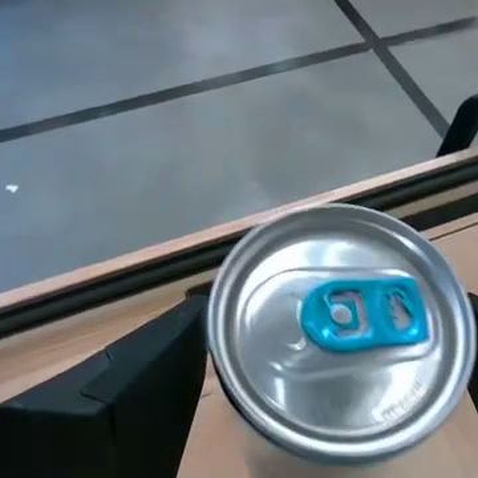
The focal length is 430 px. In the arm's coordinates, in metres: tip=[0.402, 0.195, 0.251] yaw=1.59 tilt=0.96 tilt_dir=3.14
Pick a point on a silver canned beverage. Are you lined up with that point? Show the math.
Silver canned beverage: at (341, 327)
Where the gripper would land, going straight down: (329, 317)
Gap right in the image ≈ 0.001 m
Gap up in the image ≈ -0.009 m
Image right, in the arm's axes = (cos(yaw), sin(yaw)) = (cos(1.59), sin(1.59)) = (-0.019, 1.000)
Image up, in the arm's axes = (-sin(yaw), cos(yaw)) = (-1.000, -0.019)
Move = gap right * image right + gap up * image up = 0.001 * (-0.019, 1.000) + (-0.009) * (-1.000, -0.019) = (0.009, 0.001) m
Target = tip + move = (0.402, 0.195) + (0.009, 0.001) = (0.411, 0.196) m
Length of the move = sqrt(0.009^2 + 0.001^2) = 0.009 m
Lined up (within 0.02 m)? 0.009 < 0.02, so yes
